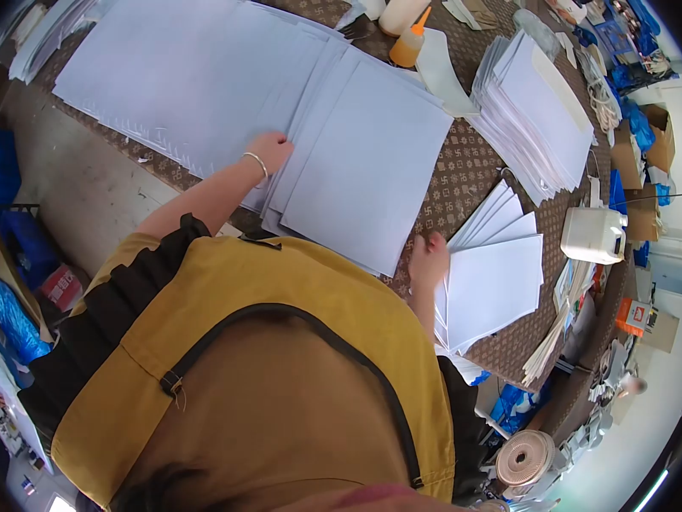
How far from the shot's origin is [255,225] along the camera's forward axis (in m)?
0.496

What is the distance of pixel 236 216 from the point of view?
49.3 cm

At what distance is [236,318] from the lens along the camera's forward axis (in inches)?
6.58

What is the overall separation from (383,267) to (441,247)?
13.2cm

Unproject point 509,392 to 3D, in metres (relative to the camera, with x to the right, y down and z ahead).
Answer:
(1.446, 1.165, 1.661)

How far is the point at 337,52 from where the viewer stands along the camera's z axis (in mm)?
447

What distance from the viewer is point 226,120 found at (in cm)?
42.5

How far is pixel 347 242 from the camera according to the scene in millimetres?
515

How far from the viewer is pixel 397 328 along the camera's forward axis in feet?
0.797

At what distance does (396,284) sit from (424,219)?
0.539ft

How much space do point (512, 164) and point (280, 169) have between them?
2.177ft

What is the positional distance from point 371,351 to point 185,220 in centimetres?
20.5

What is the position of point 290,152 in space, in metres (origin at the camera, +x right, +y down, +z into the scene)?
(-0.090, -0.185, 0.436)

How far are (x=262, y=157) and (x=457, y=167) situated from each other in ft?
1.572

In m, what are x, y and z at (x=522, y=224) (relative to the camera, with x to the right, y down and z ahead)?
(0.542, -0.092, 0.644)

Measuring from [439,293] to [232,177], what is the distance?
529mm

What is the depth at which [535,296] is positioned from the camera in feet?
2.307

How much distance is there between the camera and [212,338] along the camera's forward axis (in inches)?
6.01
